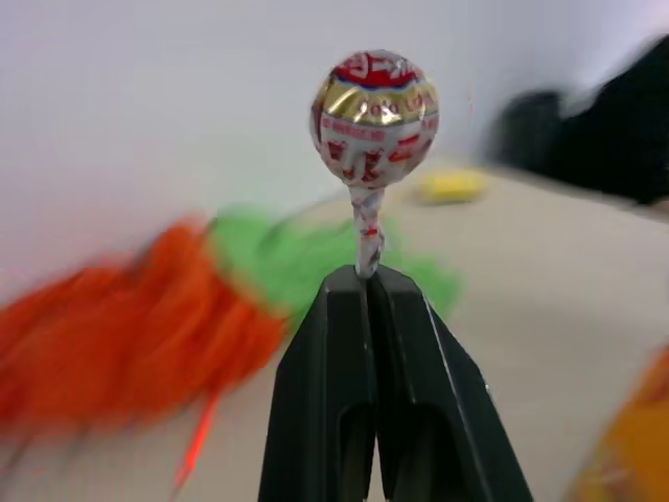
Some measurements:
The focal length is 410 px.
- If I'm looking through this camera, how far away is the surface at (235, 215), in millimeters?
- 549mm
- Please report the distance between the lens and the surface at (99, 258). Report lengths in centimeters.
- 45.0cm
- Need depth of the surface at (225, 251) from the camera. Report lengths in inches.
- 19.3in
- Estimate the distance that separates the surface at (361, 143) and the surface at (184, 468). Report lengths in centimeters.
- 32.4cm
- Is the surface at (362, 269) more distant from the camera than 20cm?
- no
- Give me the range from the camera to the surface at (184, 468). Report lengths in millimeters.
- 315mm
